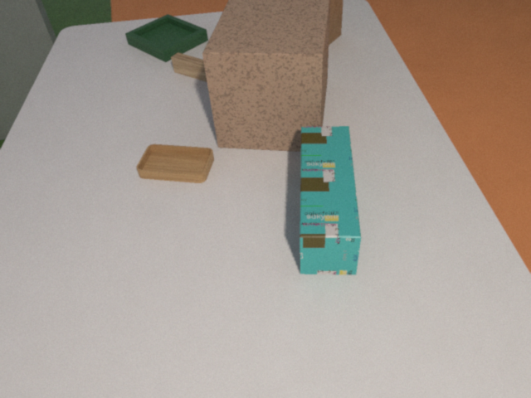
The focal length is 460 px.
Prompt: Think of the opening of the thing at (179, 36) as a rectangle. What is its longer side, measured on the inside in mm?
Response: approximately 66 mm

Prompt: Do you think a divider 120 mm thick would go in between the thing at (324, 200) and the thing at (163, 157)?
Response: no

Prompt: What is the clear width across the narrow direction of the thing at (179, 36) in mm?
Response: approximately 57 mm

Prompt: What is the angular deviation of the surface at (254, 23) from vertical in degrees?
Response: approximately 90°

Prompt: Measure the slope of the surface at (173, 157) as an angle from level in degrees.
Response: approximately 0°

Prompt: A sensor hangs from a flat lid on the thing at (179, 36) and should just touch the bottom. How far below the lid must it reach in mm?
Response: approximately 8 mm

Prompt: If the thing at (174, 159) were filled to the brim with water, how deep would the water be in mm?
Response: approximately 8 mm

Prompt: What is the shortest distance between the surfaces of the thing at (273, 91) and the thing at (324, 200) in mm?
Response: approximately 16 mm

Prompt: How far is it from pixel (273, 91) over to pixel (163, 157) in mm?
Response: approximately 124 mm

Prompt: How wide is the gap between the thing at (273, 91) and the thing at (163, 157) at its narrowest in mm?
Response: approximately 13 mm

